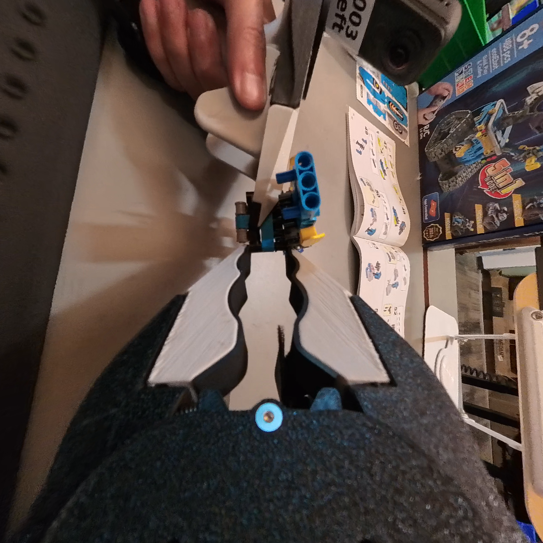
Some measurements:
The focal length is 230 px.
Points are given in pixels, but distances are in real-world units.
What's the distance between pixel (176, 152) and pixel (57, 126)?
About 0.069 m apart.

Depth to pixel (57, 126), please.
Looks like 0.123 m.

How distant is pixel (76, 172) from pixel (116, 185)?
Close to 0.020 m.

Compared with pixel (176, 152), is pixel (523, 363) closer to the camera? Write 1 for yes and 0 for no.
0

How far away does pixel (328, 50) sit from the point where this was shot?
About 0.302 m from the camera.

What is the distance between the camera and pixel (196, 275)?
That's 0.176 m.

